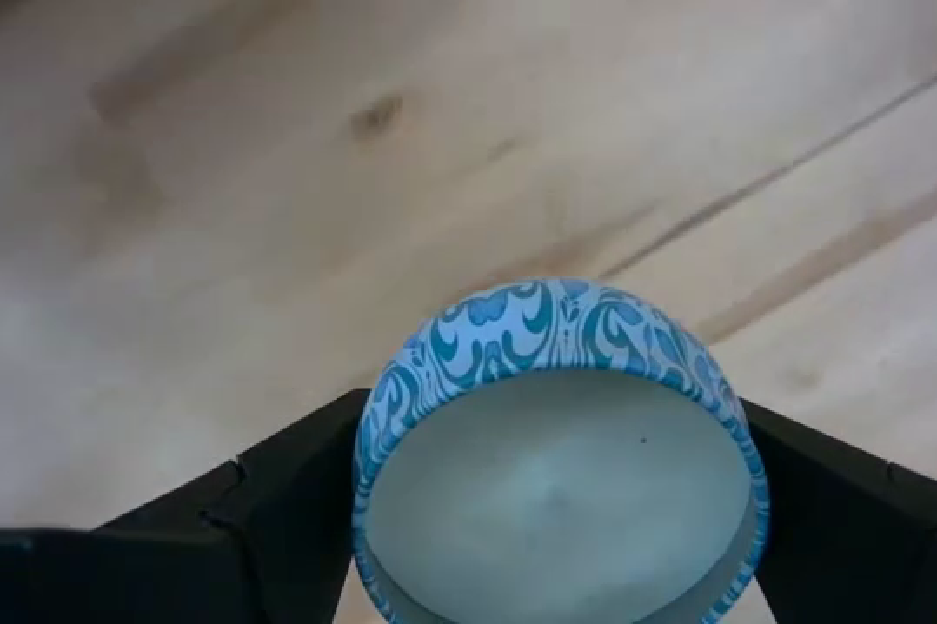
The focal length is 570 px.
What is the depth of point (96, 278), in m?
0.17
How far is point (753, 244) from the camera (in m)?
0.20
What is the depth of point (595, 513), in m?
0.08
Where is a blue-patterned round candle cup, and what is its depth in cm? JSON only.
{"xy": [562, 491], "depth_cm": 7.8}
